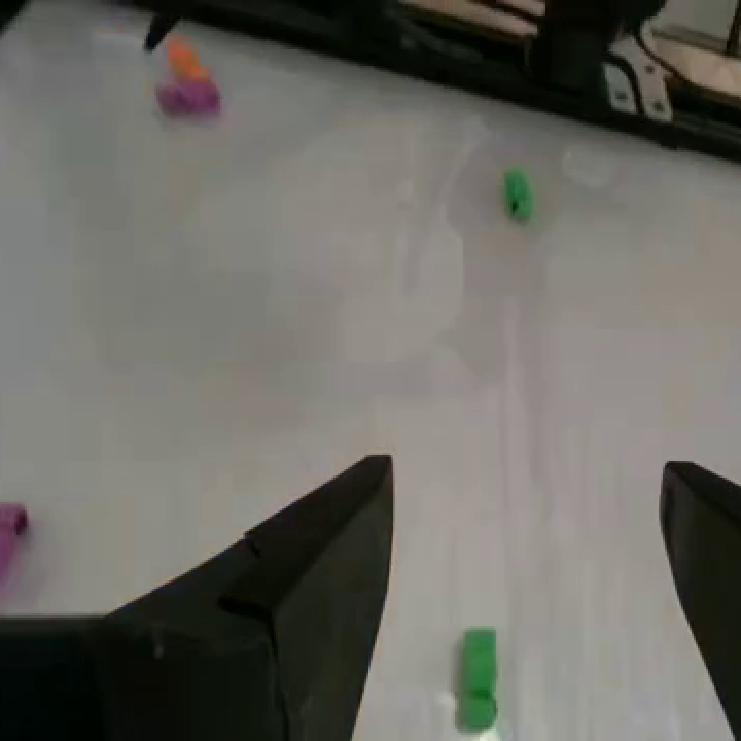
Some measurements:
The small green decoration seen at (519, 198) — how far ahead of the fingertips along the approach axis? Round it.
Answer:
approx. 0.33 m
